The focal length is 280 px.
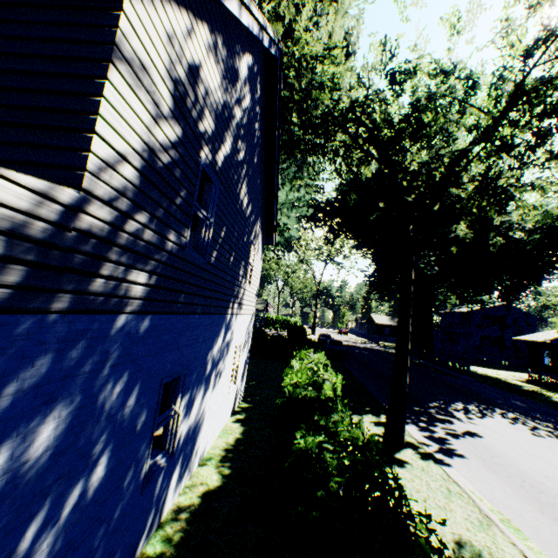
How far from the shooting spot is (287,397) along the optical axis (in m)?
5.83

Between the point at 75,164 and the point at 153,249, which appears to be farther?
the point at 153,249

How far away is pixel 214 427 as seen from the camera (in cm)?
755

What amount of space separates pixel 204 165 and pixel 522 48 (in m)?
7.61

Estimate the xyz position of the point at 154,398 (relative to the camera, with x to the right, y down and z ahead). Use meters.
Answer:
(-1.76, 1.69, 3.96)

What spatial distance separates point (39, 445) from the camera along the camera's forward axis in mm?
2170

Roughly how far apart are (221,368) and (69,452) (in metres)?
5.10

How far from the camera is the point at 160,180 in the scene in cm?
342

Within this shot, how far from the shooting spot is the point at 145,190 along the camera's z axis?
3123mm

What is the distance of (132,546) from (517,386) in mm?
32399

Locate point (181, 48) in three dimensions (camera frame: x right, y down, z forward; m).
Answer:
(-1.23, -2.91, 3.52)

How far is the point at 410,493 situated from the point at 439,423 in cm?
697

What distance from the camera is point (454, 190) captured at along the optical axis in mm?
8523

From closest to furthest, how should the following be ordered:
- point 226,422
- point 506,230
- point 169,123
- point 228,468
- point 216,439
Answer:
point 169,123, point 228,468, point 216,439, point 226,422, point 506,230

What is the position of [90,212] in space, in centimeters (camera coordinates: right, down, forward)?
(-161, -57, 238)

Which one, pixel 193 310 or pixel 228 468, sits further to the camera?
pixel 228 468

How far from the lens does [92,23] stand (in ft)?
8.10

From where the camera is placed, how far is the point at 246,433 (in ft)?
27.8

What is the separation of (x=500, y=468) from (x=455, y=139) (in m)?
9.81

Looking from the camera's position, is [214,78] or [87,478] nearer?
[87,478]

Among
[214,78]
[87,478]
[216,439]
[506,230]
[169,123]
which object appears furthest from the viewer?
[506,230]

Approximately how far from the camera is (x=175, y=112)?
3562 millimetres

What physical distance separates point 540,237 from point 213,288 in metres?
38.1
